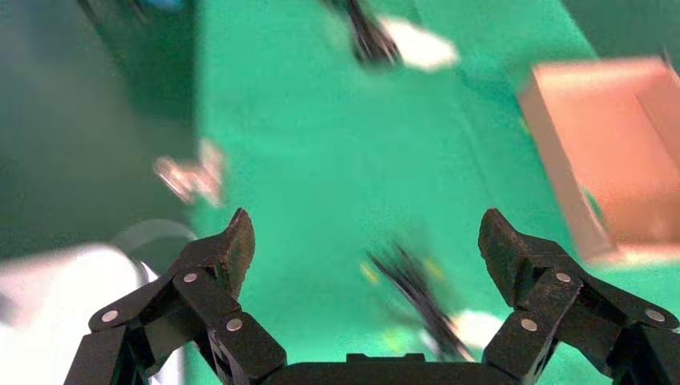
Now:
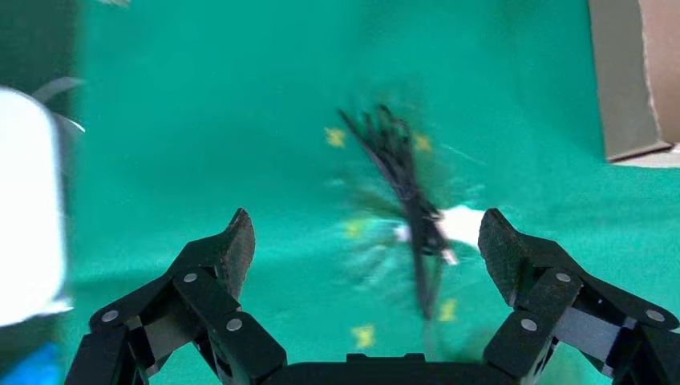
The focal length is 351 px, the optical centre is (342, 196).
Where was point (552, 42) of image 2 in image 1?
[518, 175]
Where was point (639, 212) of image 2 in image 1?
hidden
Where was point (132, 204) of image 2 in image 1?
hidden
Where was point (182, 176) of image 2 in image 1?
[262, 306]
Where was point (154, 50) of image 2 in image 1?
hidden
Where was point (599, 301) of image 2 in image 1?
on the gripper
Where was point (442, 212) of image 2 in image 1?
[455, 315]
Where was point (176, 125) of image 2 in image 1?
[256, 269]
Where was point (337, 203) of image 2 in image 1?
[374, 316]
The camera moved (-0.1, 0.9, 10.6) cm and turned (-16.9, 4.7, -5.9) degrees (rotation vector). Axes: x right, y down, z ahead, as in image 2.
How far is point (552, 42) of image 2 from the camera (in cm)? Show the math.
Match in image 1: (518, 175)
Lens distortion: small
With the camera's turn undone = (518, 175) rotated by (16.9, -4.7, 5.9) degrees = (498, 87)
Parallax in x = 498 − 552 = -54 px
Pixels from centre = 498 − 342 = 156 px
Depth = (focal length × move right − pixels from centre × move ahead) / parallax = (351 × (-0.1) − 156 × 10.6) / (-54) = (-35.1 − 1653.6) / (-54) = -1688.7 / (-54) = 31.3 cm
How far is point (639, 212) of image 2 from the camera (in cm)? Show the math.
Match in image 1: hidden, so can't triangulate
Depth by eye ≈ 29.4 cm
